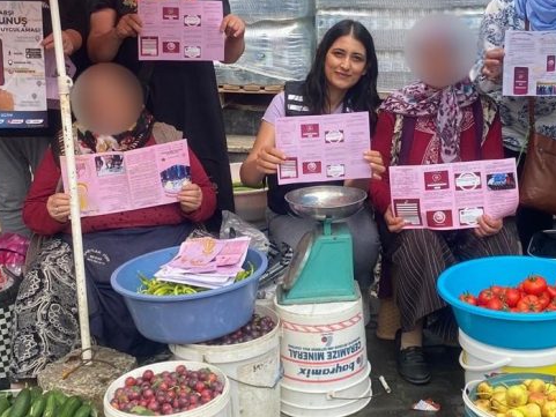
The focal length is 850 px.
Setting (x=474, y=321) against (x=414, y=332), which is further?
(x=414, y=332)

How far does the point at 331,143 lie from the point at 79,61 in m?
1.44

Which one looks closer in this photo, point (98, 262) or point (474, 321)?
point (474, 321)

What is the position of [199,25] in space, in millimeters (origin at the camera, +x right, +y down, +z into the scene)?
(-383, -895, 4154)

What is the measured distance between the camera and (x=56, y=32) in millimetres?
3501

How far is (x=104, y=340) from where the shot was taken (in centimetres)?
403

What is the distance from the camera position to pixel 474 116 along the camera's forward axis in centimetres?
408

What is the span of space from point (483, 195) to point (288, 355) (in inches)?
44.7

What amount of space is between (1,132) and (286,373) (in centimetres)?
197

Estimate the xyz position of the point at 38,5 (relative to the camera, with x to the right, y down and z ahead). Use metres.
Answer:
(-1.12, -0.95, 4.01)

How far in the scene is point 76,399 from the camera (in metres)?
3.27

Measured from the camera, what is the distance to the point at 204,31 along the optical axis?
4170mm

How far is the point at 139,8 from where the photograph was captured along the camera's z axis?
13.6 ft

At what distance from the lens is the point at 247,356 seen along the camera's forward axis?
3.50 m

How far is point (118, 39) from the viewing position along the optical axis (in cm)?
429

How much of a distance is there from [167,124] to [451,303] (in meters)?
1.72

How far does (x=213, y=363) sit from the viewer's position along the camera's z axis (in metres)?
3.48

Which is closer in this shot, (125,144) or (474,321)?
(474,321)

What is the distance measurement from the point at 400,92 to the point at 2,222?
2345 millimetres

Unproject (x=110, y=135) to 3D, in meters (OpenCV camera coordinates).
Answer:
(-0.77, -0.34, 3.97)

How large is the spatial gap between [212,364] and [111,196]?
0.90 m
